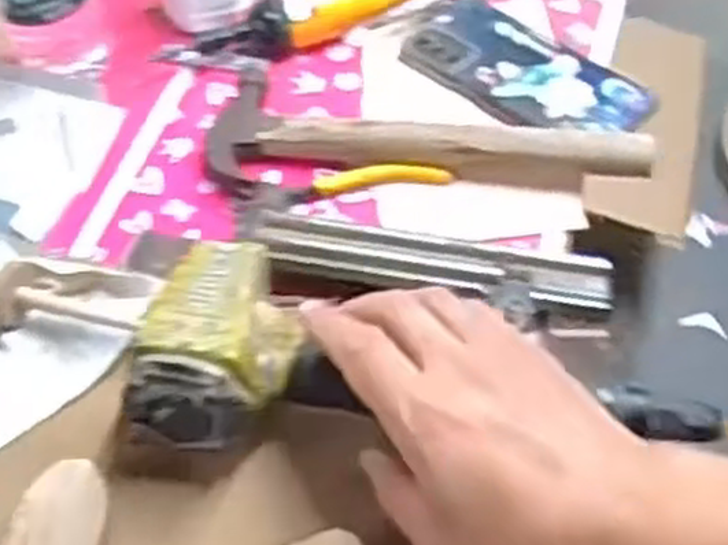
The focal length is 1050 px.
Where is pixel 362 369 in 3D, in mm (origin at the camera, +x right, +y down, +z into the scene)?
(-1, 40, 438)

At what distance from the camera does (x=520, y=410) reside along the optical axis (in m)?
0.418

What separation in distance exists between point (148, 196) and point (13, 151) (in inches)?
4.04

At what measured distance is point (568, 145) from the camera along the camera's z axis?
1.997ft

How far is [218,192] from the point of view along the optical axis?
0.650 metres

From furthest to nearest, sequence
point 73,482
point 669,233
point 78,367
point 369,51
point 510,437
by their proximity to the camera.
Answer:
point 669,233 > point 369,51 > point 78,367 > point 73,482 > point 510,437

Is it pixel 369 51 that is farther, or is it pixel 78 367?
pixel 369 51

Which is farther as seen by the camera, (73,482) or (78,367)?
(78,367)

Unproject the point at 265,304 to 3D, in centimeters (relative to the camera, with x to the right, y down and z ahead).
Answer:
(-4.9, 1.6, 52.4)

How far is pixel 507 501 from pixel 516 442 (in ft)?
0.072

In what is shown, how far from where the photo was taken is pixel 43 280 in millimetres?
590

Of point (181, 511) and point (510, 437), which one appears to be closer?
point (510, 437)

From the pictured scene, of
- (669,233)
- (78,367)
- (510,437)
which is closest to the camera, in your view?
(510,437)

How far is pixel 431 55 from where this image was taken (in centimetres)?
69.4

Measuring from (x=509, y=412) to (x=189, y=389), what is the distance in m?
0.152

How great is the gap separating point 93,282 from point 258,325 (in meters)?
0.129

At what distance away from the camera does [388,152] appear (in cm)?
63.3

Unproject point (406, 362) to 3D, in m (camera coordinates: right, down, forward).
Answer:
(0.017, 0.036, 0.434)

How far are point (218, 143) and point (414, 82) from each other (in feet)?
0.459

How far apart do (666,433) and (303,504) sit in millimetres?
177

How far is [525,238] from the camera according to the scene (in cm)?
62.1

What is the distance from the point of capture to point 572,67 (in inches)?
26.58

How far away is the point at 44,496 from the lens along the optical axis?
1.637 feet
